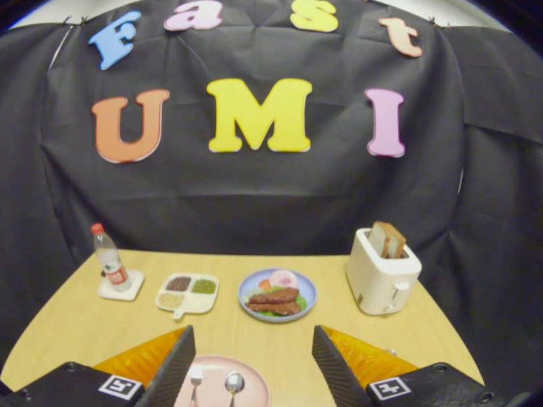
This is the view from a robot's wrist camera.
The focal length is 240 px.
Is there a pink plate in this image?
=> yes
What distance separates the spot at pixel (368, 188) from the camera? Tell me briefly.
=> Somewhere near 0.843 m.
Quick one: depth of the spot at pixel (333, 148)? Tell me briefly.
=> Estimated at 0.793 m.
Which is closer to where the photo was taken from, the spot at pixel (334, 309) or the wooden table at (292, 342)? Tell me briefly.
=> Looks like the wooden table at (292, 342).
Locate the fork with one point.
=> (193, 395)
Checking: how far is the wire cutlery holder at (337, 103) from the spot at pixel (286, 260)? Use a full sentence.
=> I can't answer that: there isn't a wire cutlery holder in the photo.
